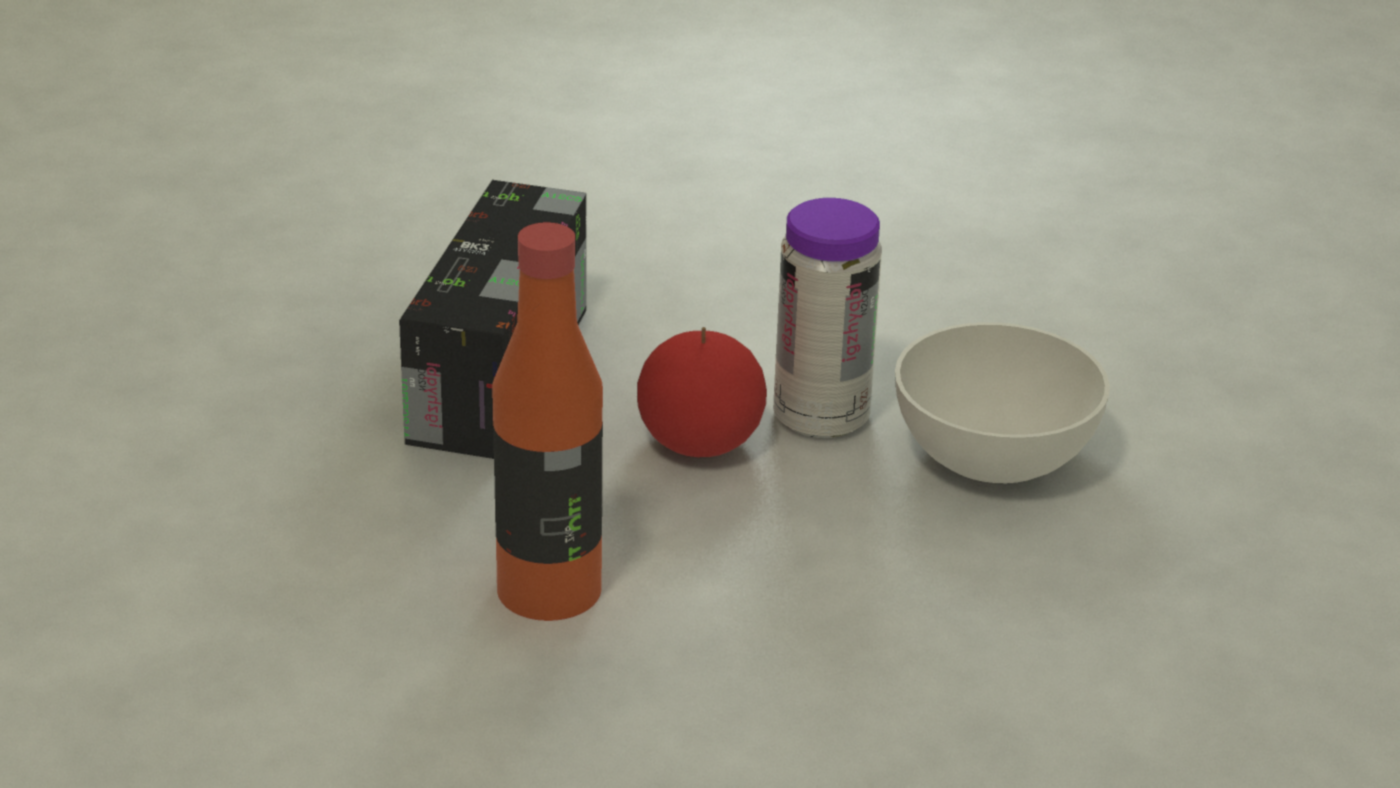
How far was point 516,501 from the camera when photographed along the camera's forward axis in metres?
1.406

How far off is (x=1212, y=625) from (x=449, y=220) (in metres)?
0.651

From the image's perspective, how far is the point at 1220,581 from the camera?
4.896ft

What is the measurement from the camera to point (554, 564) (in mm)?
1424

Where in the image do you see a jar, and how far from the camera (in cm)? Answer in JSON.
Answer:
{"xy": [827, 317], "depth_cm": 155.3}

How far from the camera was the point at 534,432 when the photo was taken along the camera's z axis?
137.6 cm

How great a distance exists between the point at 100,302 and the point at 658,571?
475mm

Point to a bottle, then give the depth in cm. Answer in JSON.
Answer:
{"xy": [548, 442], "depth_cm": 137.9}

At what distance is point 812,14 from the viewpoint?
2.141 metres

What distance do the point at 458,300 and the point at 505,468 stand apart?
190 mm

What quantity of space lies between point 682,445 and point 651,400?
3.3 cm

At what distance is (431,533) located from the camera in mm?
1512

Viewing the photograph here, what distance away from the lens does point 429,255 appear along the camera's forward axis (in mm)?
1787

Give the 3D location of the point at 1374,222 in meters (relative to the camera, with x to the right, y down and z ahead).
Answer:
(0.489, -0.124, 1.862)

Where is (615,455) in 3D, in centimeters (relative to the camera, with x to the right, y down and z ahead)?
(-5.2, 3.8, 158.5)

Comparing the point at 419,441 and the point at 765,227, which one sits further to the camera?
the point at 765,227

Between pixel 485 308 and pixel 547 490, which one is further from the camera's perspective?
pixel 485 308

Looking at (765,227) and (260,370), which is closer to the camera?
(260,370)

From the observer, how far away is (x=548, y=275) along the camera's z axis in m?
1.340
